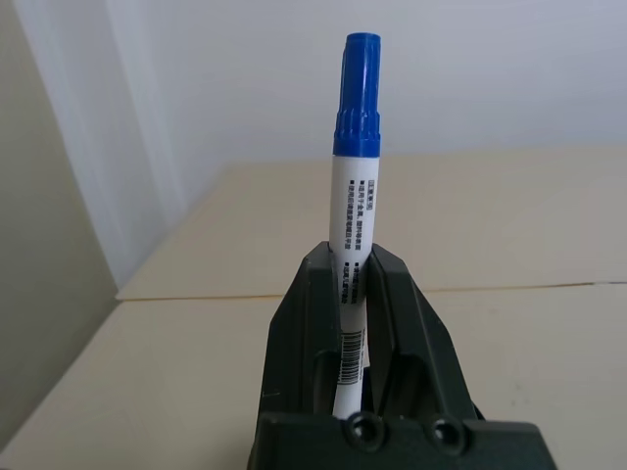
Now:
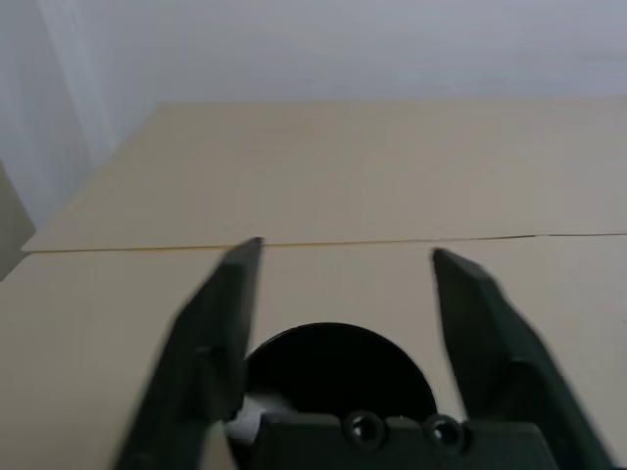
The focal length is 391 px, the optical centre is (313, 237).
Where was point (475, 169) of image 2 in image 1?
[528, 218]
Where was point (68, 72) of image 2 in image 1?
[150, 143]
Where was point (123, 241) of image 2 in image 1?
[200, 290]
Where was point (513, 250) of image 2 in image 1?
[573, 297]
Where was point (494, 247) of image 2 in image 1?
[552, 294]
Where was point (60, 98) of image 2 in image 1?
[142, 164]
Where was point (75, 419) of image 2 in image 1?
[167, 450]
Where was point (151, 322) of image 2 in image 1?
[227, 364]
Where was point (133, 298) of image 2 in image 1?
[211, 342]
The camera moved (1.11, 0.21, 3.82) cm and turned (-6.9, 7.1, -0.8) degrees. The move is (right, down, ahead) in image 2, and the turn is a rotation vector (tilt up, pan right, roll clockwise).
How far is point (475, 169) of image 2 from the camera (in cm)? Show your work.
Match in image 1: (528, 218)
Lens distortion: small
With the camera's turn undone = (528, 218) rotated by (6.9, -7.1, 0.8) degrees = (471, 175)
Disparity in y = 175 − 169 = 6 px, too small to triangulate
Depth ≈ 56.7 cm
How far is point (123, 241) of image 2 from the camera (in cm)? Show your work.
Match in image 1: (200, 290)
Lens distortion: small
With the camera's turn undone = (200, 290) rotated by (6.9, -7.1, 0.8) degrees = (146, 242)
Disparity in x = 146 − 123 = 23 px
Pixels from centre = 146 − 313 = -167 px
Depth = (focal length × move right − pixels from centre × move ahead) / disparity = (391 × 1.11 − (-167) × 3.82) / 23 = (434.01 − (-637.94)) / 23 = 1071.95 / 23 = 46.6 cm
